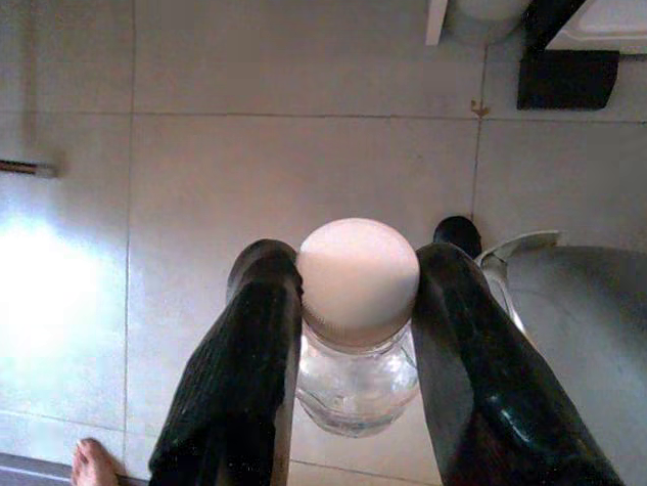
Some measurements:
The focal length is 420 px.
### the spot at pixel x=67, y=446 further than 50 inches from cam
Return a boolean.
False

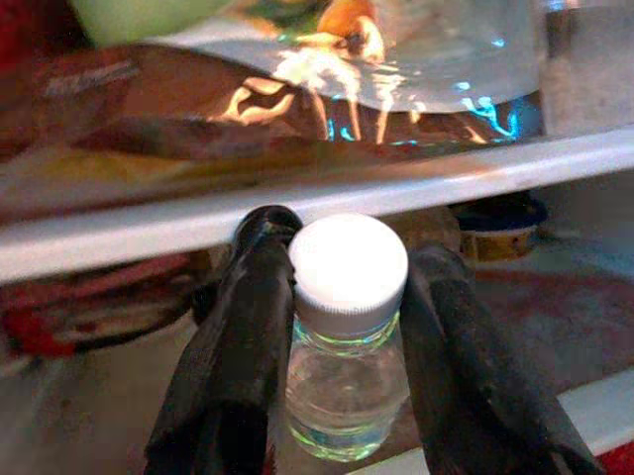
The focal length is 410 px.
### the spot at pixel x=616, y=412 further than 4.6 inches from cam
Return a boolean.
True

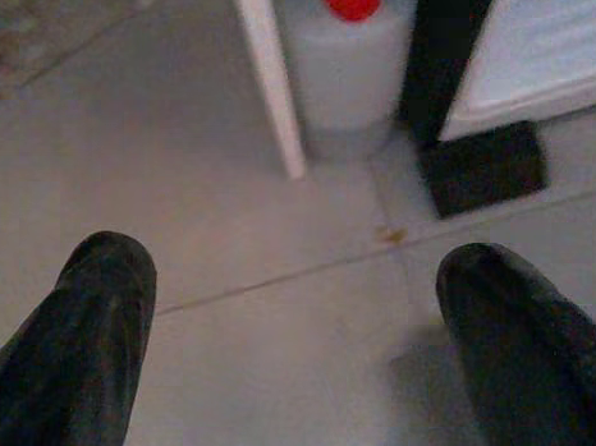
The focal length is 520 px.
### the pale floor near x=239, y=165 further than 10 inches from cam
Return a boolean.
True

